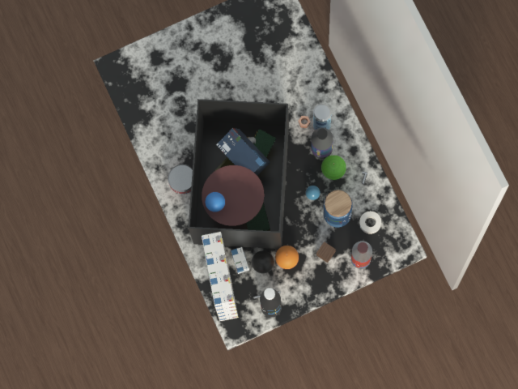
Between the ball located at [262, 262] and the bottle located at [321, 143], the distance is 0.4 m.
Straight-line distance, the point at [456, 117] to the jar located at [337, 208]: 0.5 m.
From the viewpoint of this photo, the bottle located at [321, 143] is 4.7 m away.
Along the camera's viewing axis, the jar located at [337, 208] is 4.6 m out.
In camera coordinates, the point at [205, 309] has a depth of 5.6 m.
